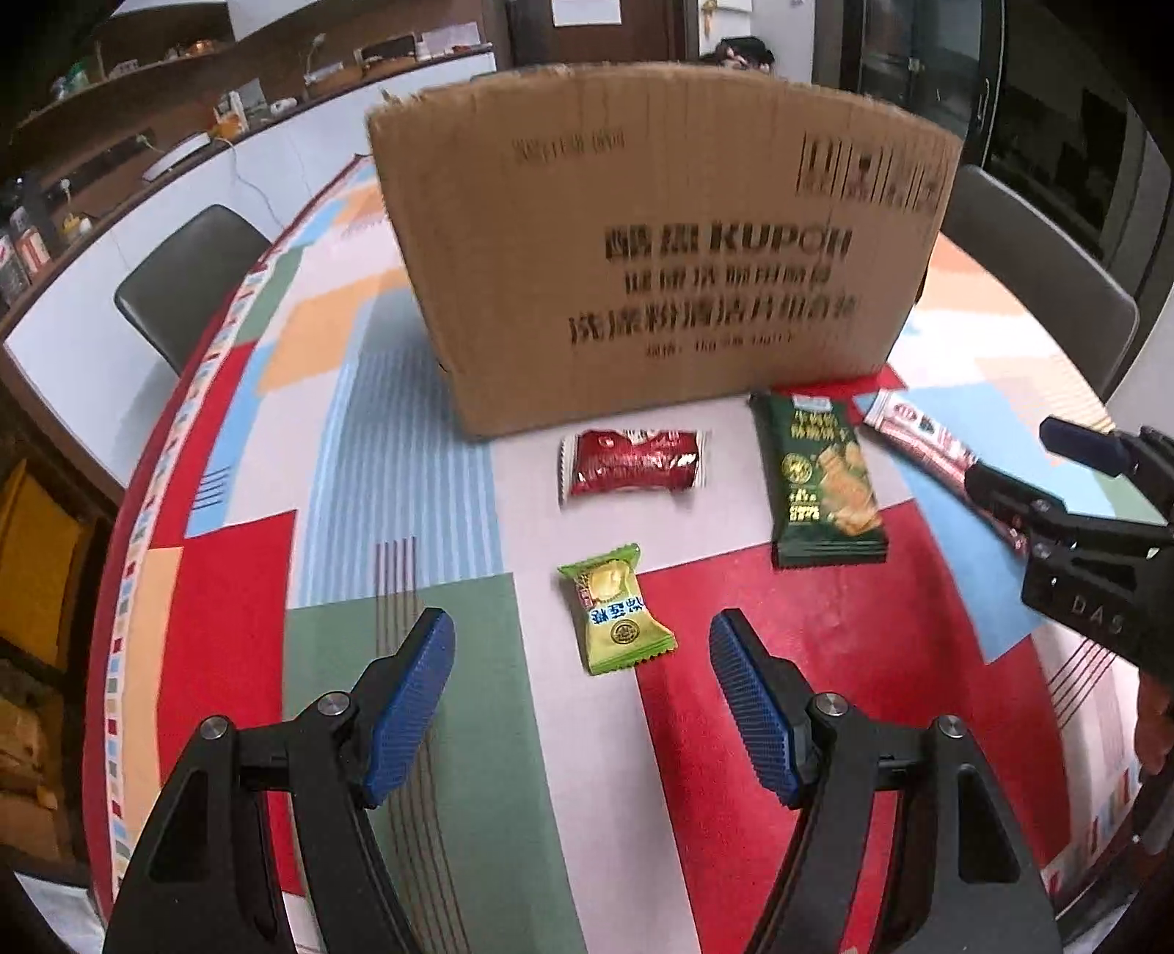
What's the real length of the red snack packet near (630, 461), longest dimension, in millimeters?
60 mm or so.
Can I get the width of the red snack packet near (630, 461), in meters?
Close to 0.025 m.
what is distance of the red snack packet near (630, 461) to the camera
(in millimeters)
I'd estimate 177 mm.
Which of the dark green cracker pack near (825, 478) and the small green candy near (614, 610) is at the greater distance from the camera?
That's the dark green cracker pack.
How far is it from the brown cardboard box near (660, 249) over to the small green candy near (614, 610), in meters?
Straight line: 0.125 m.
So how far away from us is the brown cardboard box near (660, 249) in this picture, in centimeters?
Roughly 13.6 cm from the viewpoint.
